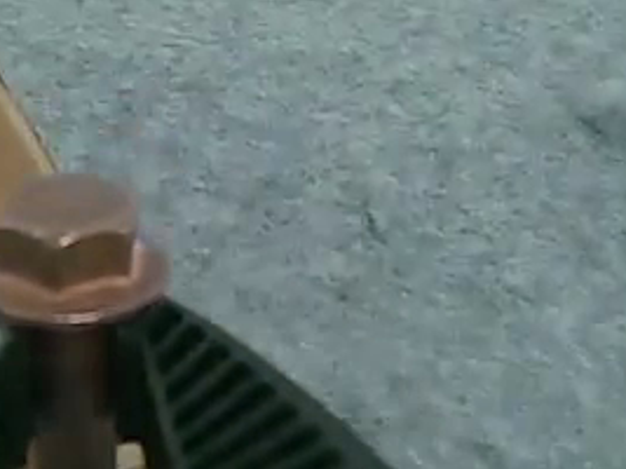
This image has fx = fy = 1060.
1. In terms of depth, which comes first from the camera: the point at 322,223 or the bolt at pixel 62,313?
the bolt at pixel 62,313
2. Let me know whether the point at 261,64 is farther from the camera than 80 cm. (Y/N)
N
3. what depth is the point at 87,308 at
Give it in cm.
11.0 cm
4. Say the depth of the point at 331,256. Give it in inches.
12.8 in
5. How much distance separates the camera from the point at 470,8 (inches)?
18.7 in
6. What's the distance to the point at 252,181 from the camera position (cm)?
34.0 cm
